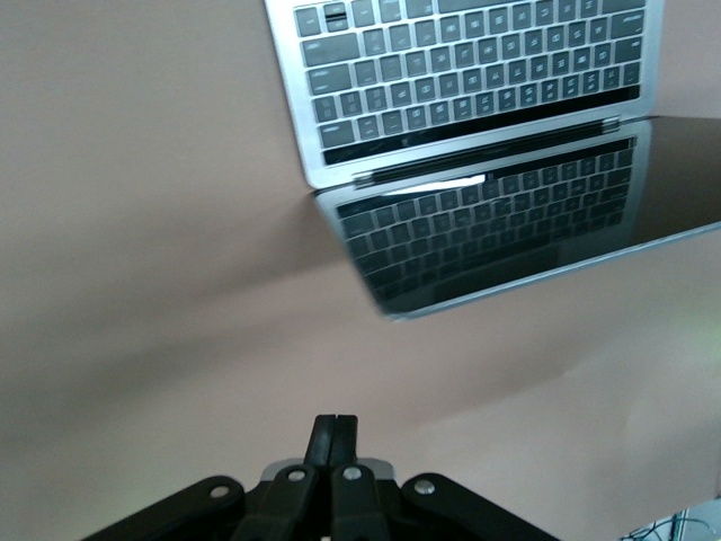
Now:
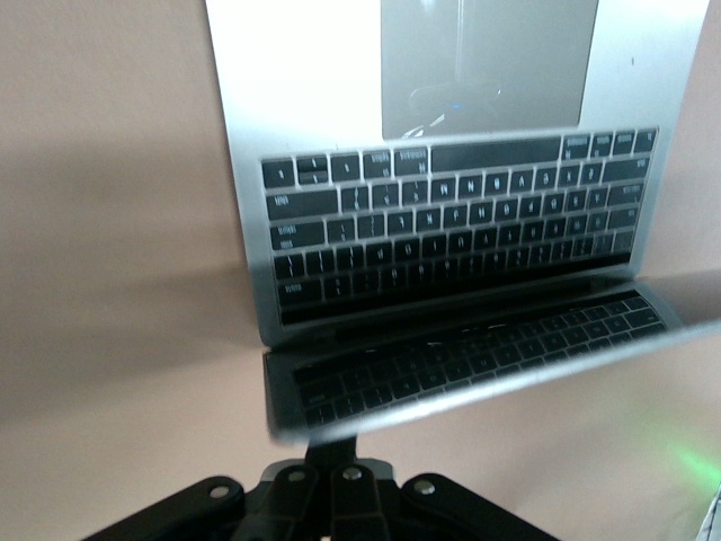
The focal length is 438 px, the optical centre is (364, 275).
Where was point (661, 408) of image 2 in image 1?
[700, 262]
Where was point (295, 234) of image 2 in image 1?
[328, 78]
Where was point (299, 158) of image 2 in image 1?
[326, 5]
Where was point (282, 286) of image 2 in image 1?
[322, 129]
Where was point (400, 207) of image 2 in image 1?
[414, 48]
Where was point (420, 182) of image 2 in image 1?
[430, 21]
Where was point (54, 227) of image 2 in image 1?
[139, 82]
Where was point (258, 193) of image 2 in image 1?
[294, 40]
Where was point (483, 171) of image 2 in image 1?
[485, 8]
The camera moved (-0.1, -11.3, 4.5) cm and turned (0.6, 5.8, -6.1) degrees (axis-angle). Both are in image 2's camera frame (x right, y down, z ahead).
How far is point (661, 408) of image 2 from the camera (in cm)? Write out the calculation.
Match in image 1: (700, 262)
Lens distortion: small
Without the rotation = (700, 262) rotated by (-0.6, -5.8, 6.1) degrees = (634, 298)
Disparity in y = 298 − 408 = -110 px
Pixels from centre = 298 − 275 = 23 px
Depth = (focal length × move down − pixels from centre × move ahead) ÷ disparity = (438 × (-11.3) − 23 × 4.5) ÷ (-110) = (-4949.4 − 103.5) ÷ (-110) = -5052.9 ÷ (-110) = 45.9 cm
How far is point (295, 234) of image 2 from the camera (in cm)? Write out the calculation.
Match in image 1: (328, 78)
Lens distortion: small
Without the rotation = (328, 78) rotated by (-0.6, -5.8, 6.1) degrees = (304, 76)
Disparity in y = 76 − 234 = -158 px
Pixels from centre = 76 − 275 = -199 px
Depth = (focal length × move down − pixels from centre × move ahead) ÷ disparity = (438 × (-11.3) − (-199) × 4.5) ÷ (-158) = (-4949.4 − (-895.5)) ÷ (-158) = -4053.9 ÷ (-158) = 25.7 cm
